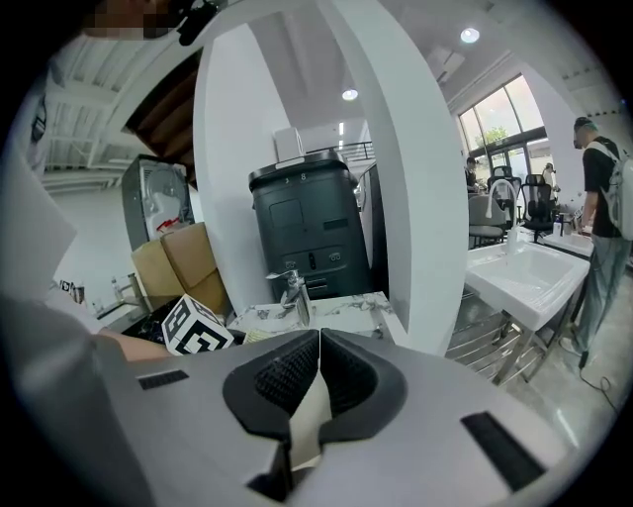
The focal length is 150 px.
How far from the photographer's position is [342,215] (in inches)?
28.02

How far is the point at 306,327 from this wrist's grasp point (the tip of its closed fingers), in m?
0.326

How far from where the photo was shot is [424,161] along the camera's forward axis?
0.316m

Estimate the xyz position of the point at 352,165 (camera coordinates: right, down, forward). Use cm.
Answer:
(126.8, -336.0, 507.3)

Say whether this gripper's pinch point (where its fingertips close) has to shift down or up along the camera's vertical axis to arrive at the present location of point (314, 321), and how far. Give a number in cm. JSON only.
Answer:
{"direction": "down", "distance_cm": 13.9}

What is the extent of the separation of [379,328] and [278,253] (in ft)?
1.976

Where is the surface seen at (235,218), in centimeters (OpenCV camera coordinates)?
(-50.4, -22.4, 82.9)

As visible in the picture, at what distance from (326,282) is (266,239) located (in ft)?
1.317

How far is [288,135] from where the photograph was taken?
1.529m

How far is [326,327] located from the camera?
38.8 cm

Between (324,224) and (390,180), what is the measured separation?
35.9cm

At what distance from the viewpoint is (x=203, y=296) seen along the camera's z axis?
2.116ft

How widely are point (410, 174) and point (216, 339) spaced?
529 millimetres

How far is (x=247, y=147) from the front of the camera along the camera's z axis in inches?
38.74

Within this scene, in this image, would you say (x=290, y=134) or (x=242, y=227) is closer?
(x=242, y=227)

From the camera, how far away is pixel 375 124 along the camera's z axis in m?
0.417

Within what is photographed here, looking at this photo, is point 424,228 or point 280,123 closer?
point 424,228

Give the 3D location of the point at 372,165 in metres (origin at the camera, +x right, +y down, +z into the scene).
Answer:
(0.356, -0.595, 0.880)

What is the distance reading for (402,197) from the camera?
0.385m

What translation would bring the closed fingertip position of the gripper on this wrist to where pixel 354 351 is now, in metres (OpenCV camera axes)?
(0.027, 0.001, -0.031)

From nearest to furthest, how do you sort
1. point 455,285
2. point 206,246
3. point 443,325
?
point 455,285, point 443,325, point 206,246

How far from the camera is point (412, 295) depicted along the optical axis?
1.372 ft

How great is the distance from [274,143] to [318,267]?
1.783m

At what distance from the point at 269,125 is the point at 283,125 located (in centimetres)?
83.5

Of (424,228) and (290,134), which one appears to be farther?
(290,134)

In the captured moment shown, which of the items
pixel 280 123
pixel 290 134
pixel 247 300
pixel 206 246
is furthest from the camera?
pixel 280 123

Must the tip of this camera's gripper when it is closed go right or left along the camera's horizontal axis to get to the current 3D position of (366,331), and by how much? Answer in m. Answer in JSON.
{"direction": "right", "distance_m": 0.127}
